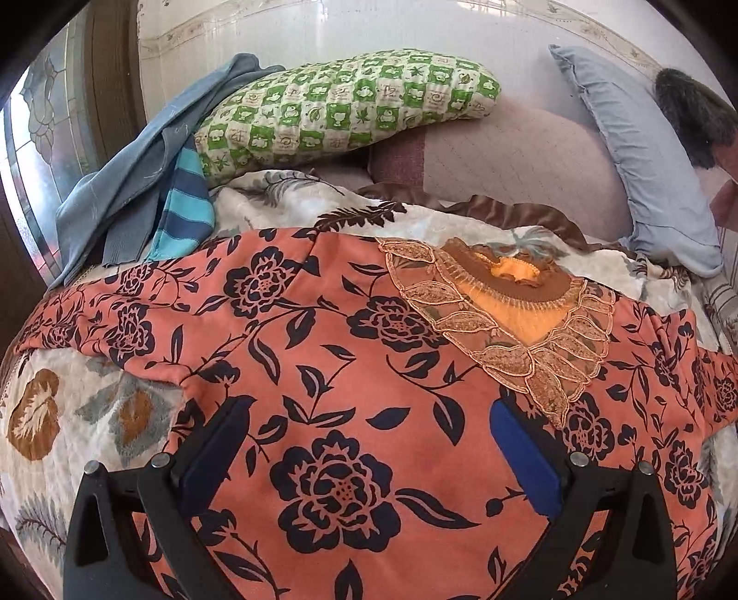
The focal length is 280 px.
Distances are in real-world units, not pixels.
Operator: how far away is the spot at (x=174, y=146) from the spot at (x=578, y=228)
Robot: Approximately 60.0 cm
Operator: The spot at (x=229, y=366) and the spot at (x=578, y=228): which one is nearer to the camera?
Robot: The spot at (x=229, y=366)
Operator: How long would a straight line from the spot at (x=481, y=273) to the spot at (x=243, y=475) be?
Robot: Approximately 26.2 cm
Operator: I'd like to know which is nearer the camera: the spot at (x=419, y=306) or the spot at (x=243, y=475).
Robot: The spot at (x=243, y=475)
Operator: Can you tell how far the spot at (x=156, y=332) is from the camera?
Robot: Approximately 19.2 cm
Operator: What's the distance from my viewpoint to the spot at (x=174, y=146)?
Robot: Approximately 29.4 cm
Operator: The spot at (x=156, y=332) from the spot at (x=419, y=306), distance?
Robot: Approximately 22.6 cm
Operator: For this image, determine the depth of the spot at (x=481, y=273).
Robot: Approximately 26.2 cm
